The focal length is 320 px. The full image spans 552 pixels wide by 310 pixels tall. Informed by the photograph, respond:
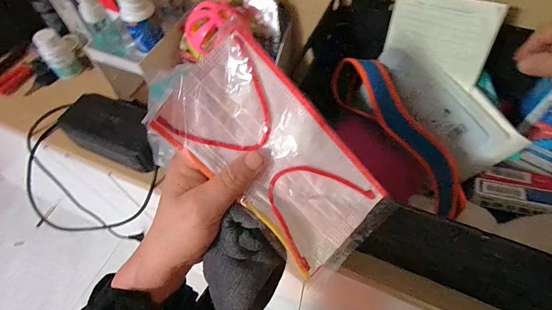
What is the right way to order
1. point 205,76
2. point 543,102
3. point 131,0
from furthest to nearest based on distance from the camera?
point 131,0, point 543,102, point 205,76

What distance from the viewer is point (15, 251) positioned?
55.6 cm

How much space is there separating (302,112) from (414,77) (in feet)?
0.84

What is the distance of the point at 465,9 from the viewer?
359 mm

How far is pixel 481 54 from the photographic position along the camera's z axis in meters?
0.36

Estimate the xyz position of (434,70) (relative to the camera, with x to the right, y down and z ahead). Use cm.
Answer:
(20.1, -10.8, 40.2)

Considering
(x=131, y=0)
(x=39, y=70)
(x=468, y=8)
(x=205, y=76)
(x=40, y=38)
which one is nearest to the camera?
(x=205, y=76)

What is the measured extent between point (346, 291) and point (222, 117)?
116.8 cm

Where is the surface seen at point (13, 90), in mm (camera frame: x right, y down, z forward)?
(-539, -133, 649)

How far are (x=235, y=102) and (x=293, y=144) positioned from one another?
5.3 centimetres

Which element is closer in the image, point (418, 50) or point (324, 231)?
point (324, 231)

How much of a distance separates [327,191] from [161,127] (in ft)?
0.43

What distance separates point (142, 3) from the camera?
0.46 metres

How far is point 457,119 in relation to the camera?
1.314 feet

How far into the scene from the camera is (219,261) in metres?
0.25

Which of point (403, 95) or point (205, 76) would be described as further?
point (403, 95)

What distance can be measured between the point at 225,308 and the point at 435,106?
1.143ft

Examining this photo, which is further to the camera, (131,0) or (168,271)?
(131,0)

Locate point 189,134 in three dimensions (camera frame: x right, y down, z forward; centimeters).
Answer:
(-6.4, -1.5, 23.4)

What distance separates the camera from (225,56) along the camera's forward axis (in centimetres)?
22.2

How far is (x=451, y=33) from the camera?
377 millimetres

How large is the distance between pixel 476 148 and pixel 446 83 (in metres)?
0.09

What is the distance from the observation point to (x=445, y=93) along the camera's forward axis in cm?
40.2
